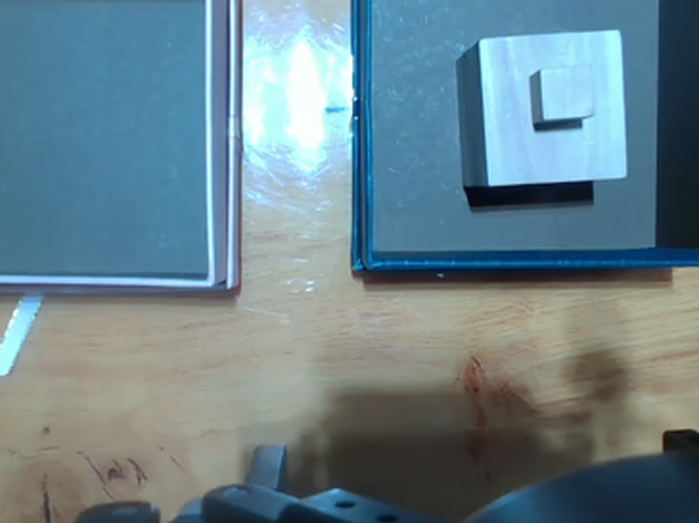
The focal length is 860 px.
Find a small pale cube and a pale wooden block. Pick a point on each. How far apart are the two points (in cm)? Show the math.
Small pale cube: pixel (563, 98), depth ≈ 33.9 cm
Pale wooden block: pixel (542, 136), depth ≈ 35.8 cm
Difference in the image plane ≈ 1.3 cm
Depth difference = 35.8 - 33.9 = 1.9 cm
Total distance = √(difference in the image plane² + depth difference²) = √(1.3² + 1.9²) = 2.3 cm
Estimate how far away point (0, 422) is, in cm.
42.9
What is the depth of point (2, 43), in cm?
41.8
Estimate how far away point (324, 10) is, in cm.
42.4
